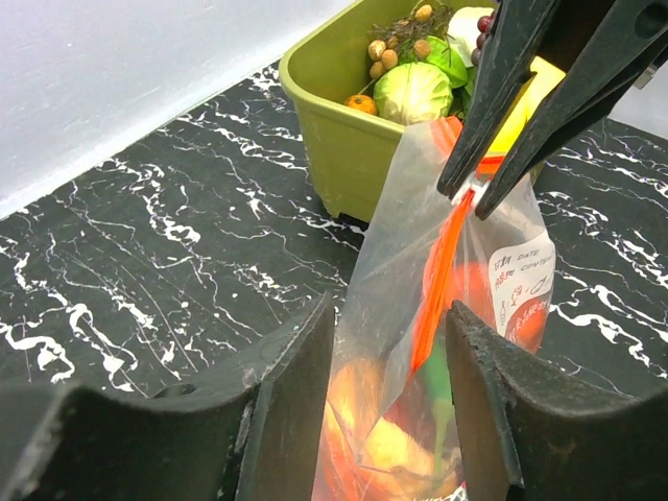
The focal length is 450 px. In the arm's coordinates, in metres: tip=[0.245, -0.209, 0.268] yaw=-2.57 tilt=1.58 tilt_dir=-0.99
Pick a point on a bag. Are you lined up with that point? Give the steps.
Bag: at (439, 258)
Going straight down, the gripper lands at: (366, 496)
Offset right in the image: about 0.018 m
Offset up in the image: about 0.022 m
Image right, in the arm's axes = (cos(yaw), sin(yaw)) = (cos(-2.57), sin(-2.57)) = (-0.841, -0.541)
Image up, in the arm's axes = (-sin(yaw), cos(yaw)) = (0.541, -0.841)
Move = offset right * image right + offset up * image up = 0.018 * (-0.841, -0.541) + 0.022 * (0.541, -0.841) = (-0.003, -0.028) m
New position = tip + move = (0.245, -0.209) + (-0.003, -0.028) = (0.242, -0.237) m
Distance to move = sqrt((-0.003)^2 + (-0.028)^2) = 0.028 m
Lined up (within 0.02 m)? 0.028 >= 0.02, so no
